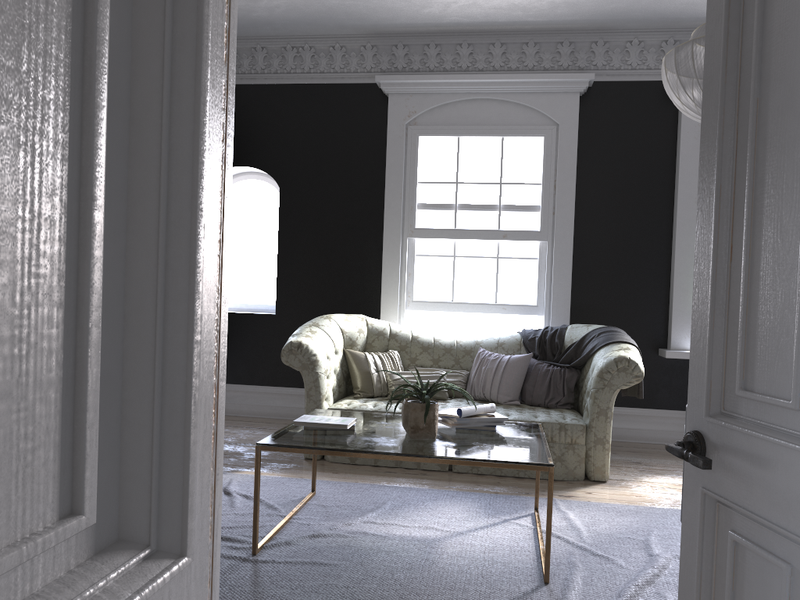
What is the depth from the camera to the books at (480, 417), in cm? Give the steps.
Opposite edges: (448, 417), (508, 417)
True size across the line of sight ≈ 35.4 cm
Apparent size = 508 − 448 = 60 px
Focal length ≈ 690 px
Distance from the camera = focal length × true size / apparent size = 690 × 35.4 / 60 = 407.1 cm
